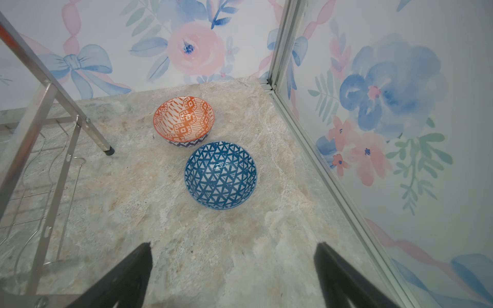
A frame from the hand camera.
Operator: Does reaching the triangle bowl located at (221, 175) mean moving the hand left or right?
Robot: Left.
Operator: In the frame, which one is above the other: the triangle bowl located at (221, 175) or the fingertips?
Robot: The triangle bowl located at (221, 175).
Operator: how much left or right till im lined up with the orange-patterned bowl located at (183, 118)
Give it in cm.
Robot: 10.6cm to the left.
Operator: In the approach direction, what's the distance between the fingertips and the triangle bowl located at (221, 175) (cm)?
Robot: Around 21.2cm.
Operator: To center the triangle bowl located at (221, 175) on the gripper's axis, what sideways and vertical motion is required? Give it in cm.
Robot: 2.0cm to the left and 9.2cm down.
